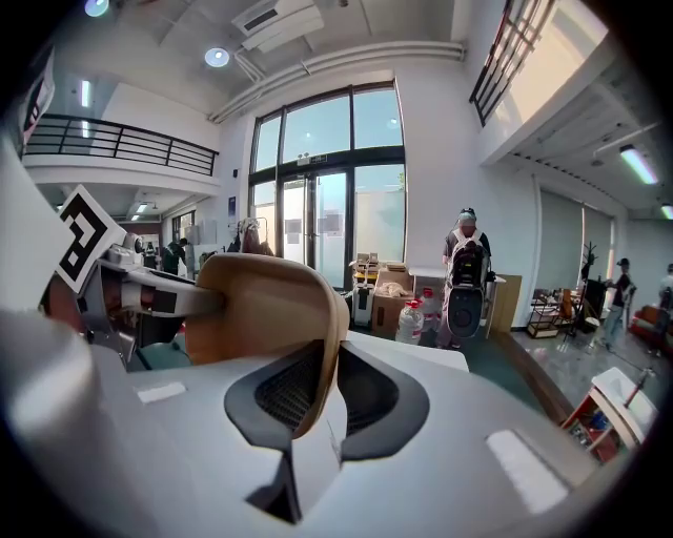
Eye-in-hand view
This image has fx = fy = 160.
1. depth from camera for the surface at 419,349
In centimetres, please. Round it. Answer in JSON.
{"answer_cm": 45}
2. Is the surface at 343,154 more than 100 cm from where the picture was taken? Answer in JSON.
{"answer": true}
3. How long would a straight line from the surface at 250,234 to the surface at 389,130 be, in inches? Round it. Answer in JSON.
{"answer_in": 125}
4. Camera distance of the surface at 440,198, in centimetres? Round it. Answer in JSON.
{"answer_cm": 190}
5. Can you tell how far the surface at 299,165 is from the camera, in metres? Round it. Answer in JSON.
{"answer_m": 2.77}
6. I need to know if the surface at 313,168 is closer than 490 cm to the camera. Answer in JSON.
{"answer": true}
